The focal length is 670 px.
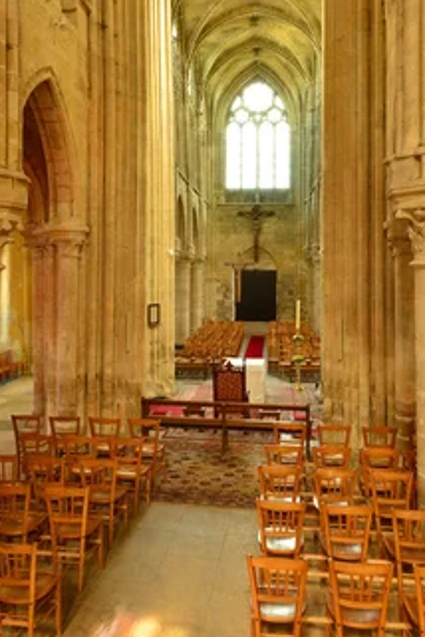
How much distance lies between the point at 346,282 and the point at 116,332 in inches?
194

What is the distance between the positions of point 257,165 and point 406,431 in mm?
34079

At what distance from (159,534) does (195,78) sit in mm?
32592

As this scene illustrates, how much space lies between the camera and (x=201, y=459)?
38.4ft

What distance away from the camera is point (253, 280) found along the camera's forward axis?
44.0 metres

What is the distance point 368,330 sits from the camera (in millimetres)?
12686

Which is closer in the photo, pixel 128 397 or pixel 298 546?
pixel 298 546

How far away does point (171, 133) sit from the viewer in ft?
81.1

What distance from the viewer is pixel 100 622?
601 centimetres

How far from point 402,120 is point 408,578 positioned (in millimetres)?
5036

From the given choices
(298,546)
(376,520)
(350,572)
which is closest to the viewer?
(350,572)

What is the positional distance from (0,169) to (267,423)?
21.4 ft

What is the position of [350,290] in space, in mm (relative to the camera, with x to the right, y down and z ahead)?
(2695, -572, 13103)

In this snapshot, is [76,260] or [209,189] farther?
[209,189]

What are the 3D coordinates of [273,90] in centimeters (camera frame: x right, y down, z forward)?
(392, -1482, 4212)

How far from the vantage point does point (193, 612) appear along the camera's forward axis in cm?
618

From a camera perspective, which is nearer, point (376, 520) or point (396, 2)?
point (376, 520)

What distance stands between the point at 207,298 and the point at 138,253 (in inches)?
1087

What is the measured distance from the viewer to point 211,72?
3932 centimetres

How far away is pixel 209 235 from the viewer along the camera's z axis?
42391 mm

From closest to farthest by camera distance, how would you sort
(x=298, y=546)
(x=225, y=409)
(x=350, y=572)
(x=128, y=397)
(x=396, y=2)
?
(x=350, y=572) → (x=298, y=546) → (x=396, y=2) → (x=225, y=409) → (x=128, y=397)

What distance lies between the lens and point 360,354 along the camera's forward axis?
12692 mm

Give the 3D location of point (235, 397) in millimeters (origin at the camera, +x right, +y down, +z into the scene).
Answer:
(480, 1627, 14332)
